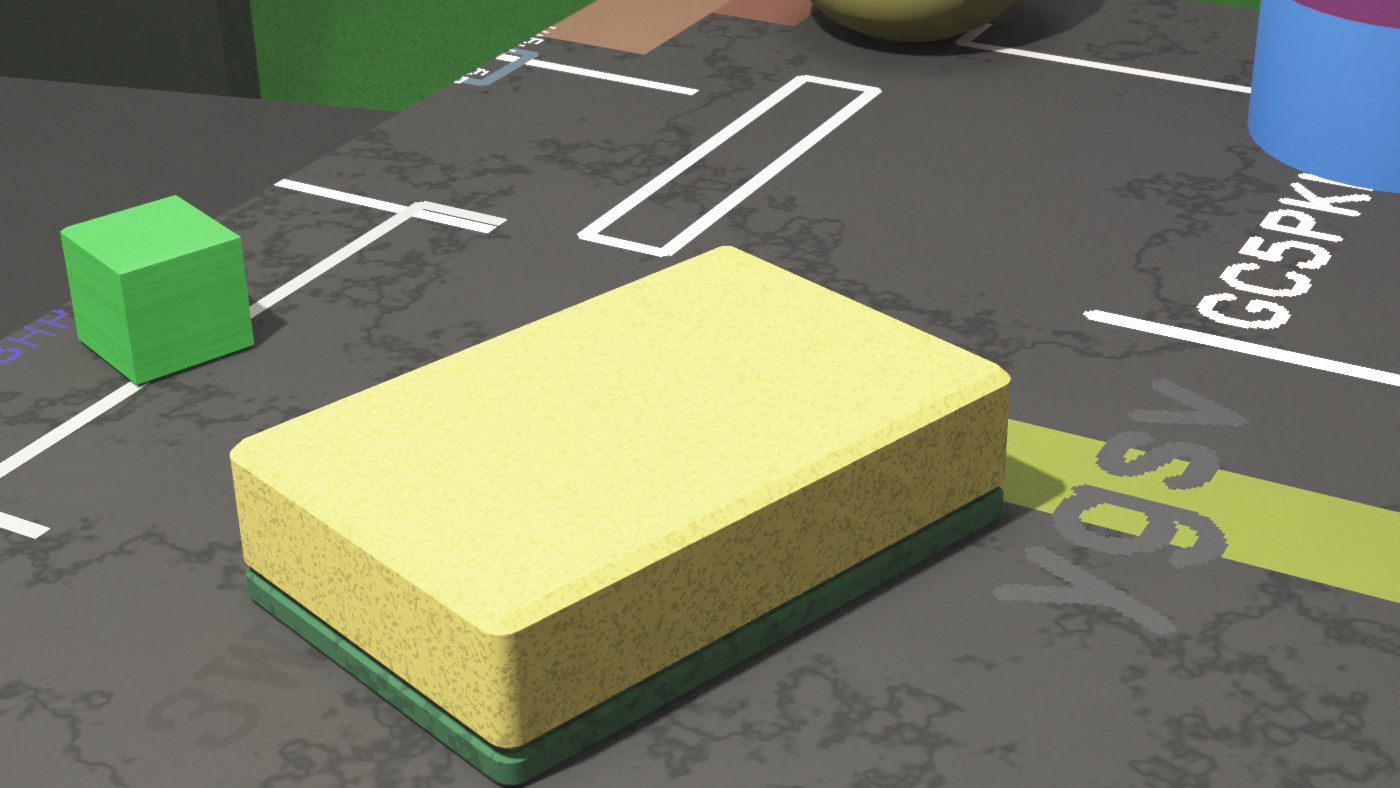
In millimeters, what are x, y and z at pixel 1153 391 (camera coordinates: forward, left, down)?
(439, -90, -1)

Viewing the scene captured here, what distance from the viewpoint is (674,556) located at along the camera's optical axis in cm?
33.9

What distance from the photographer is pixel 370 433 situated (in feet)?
1.21

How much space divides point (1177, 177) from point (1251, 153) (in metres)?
0.03

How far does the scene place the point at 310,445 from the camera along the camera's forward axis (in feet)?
1.20

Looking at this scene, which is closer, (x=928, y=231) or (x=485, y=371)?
(x=485, y=371)

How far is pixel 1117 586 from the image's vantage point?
0.38 m

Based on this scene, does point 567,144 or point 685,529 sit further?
point 567,144

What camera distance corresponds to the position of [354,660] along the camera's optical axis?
0.36 m

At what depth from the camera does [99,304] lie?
448 mm

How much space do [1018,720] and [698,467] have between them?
6.4 cm

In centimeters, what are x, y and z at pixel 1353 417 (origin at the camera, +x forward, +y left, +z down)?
(42.9, -12.7, 0.5)

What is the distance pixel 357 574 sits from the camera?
345mm

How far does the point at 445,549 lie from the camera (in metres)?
0.34

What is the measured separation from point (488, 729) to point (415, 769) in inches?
0.65

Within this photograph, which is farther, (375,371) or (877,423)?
(375,371)
